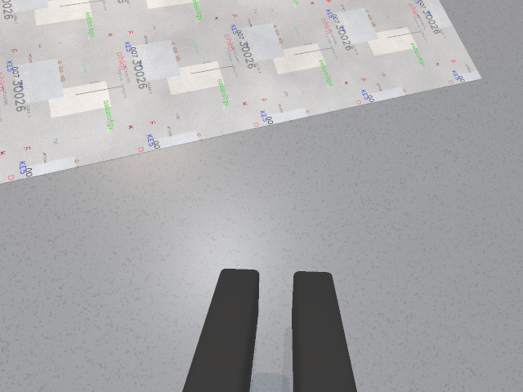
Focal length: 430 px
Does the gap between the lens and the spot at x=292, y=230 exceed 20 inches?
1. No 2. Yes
1.
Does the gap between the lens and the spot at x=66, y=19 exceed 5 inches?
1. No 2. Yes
2.
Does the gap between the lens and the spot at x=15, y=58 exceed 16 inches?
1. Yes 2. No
2.
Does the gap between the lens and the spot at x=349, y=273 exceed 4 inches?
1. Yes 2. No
1.
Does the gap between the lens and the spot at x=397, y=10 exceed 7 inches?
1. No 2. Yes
2.
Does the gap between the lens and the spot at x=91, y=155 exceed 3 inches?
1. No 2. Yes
2.
